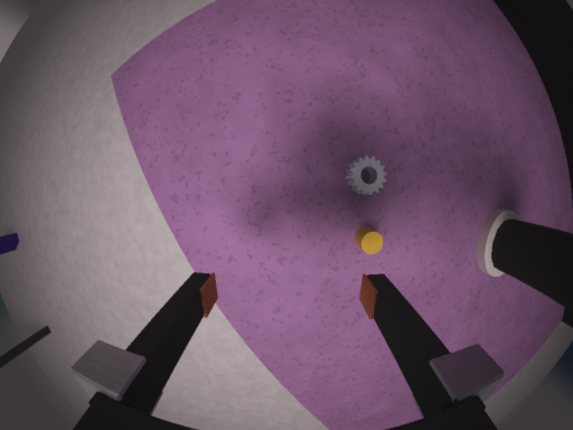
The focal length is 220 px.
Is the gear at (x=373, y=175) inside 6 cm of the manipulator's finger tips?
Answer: No.
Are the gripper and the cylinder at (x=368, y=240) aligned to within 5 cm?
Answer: No.
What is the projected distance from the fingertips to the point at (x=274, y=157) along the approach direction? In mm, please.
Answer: About 102 mm.
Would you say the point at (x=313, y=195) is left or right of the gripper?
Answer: Right.
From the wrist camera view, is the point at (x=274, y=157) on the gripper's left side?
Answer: Yes.
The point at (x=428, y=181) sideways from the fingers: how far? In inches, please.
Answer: Right by 5.8 in.
